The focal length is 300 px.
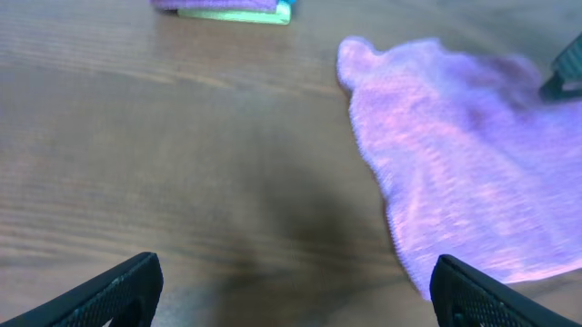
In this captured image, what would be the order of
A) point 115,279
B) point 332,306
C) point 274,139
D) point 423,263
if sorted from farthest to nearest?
1. point 274,139
2. point 423,263
3. point 332,306
4. point 115,279

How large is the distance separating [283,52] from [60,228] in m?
0.274

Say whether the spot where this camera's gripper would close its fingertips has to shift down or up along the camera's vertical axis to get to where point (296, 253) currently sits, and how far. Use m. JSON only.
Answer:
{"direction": "down", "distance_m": 0.033}

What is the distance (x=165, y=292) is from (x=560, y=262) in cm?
30.7

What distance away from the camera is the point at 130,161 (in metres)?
0.244

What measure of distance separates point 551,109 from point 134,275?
43.0 cm

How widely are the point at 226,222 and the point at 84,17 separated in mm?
307

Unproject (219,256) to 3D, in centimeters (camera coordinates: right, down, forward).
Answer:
(-5.3, 6.6, 21.1)

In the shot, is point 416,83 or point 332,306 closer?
point 332,306

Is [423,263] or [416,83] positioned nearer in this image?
[423,263]

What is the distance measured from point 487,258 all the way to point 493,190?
0.072 metres

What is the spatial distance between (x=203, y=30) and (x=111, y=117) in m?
0.157

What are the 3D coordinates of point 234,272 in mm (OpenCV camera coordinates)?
(-42, 76, 207)

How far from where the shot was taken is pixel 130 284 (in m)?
0.079

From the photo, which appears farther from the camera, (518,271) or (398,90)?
(398,90)

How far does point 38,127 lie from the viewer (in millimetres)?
250

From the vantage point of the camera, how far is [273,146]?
0.271m

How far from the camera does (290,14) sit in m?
0.395

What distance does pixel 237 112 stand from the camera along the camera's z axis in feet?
0.946

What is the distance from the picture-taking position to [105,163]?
0.240 metres

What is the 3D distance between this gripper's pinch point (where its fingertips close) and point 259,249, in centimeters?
12.8

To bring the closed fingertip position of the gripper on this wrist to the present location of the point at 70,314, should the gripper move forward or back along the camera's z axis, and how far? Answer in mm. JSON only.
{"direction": "back", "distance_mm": 36}

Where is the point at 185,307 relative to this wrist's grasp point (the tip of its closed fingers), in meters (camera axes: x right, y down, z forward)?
(-0.070, 0.060, 0.096)

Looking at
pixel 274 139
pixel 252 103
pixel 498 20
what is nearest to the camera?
pixel 274 139

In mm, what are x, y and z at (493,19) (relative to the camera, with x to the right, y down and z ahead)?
(317, -229, 463)

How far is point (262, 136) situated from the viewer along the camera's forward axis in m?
0.275

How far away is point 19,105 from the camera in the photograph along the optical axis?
0.259 meters
